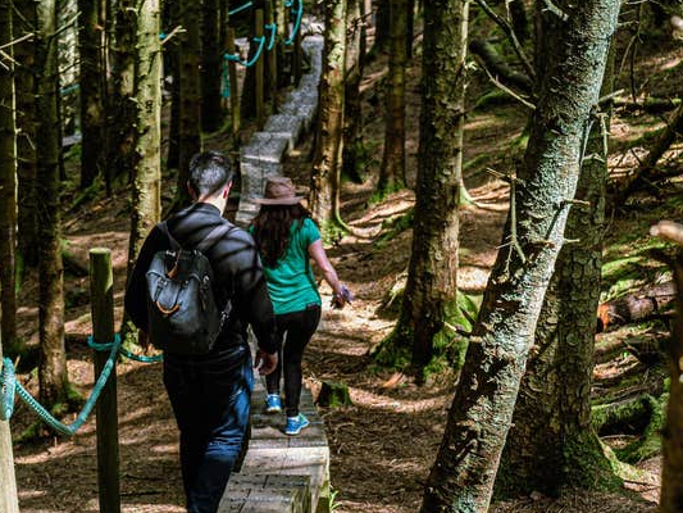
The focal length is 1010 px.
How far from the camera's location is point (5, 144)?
11464 mm

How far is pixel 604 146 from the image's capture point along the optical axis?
211 inches

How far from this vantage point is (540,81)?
16.9 ft

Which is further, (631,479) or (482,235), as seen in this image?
(482,235)

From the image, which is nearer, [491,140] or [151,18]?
[151,18]

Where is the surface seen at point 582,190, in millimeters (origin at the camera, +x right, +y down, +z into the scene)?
(1391, -382, 5978)

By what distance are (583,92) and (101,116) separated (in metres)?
16.9

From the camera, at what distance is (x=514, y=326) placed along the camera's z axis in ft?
15.1

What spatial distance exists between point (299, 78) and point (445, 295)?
51.2ft

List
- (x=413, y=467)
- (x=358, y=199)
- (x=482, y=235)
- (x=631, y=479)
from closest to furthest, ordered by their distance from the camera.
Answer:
(x=631, y=479), (x=413, y=467), (x=482, y=235), (x=358, y=199)

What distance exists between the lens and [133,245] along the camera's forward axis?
37.4 feet

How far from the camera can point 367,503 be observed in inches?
296

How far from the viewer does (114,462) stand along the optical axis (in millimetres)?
5204

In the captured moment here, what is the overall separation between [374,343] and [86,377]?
383 cm

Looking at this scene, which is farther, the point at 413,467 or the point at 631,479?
the point at 413,467

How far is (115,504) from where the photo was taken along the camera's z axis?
522cm

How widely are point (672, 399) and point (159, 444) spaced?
25.8 ft

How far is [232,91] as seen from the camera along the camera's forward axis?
18.4m

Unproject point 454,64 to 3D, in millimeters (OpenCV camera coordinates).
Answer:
(1023, -1749, 9326)

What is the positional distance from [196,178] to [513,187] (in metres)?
1.57

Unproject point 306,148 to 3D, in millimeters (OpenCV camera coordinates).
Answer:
(-701, -2180, 20289)

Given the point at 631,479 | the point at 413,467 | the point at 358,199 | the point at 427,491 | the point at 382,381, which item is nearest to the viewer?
the point at 427,491

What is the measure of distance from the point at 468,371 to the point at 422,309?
484 cm
